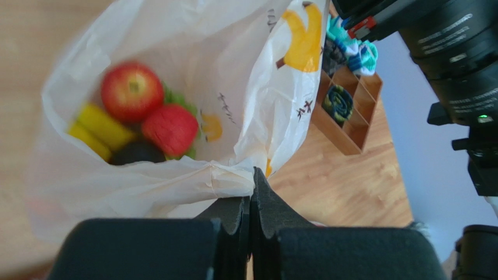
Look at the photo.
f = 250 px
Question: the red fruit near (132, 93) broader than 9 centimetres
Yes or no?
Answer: No.

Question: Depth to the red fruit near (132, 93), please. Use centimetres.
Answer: 28.5 centimetres.

